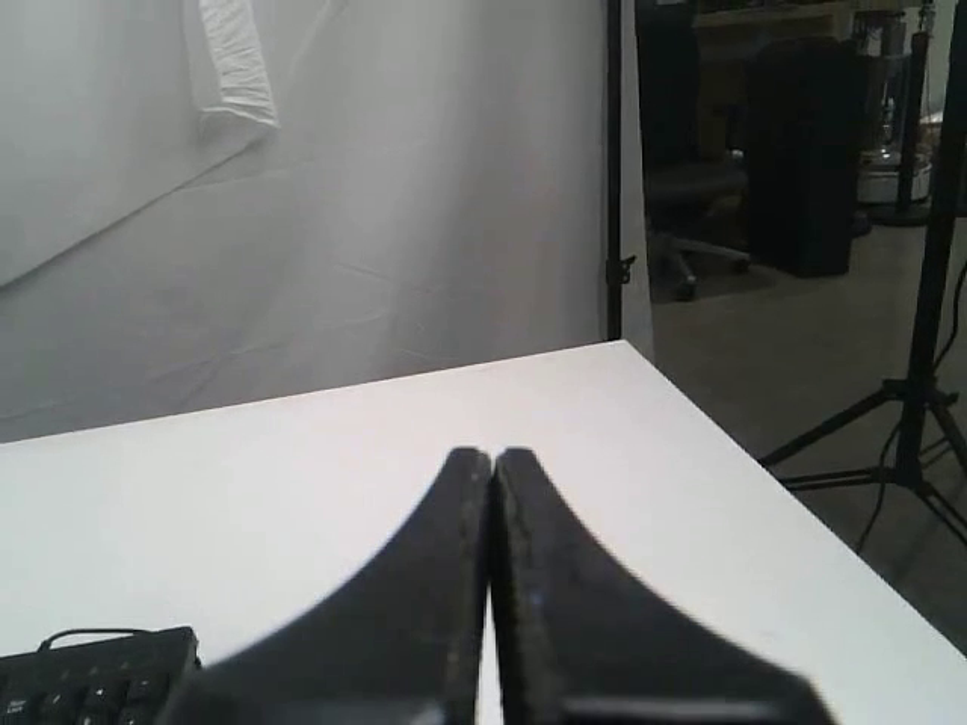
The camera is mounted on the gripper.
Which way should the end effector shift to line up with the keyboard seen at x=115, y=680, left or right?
Left.
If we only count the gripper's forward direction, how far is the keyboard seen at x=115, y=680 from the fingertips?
6.2 inches.
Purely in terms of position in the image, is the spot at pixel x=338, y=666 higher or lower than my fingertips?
Lower.
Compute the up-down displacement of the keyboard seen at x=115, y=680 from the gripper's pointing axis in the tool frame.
Down 7.3 inches.
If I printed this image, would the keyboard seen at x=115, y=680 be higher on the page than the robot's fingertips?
No.
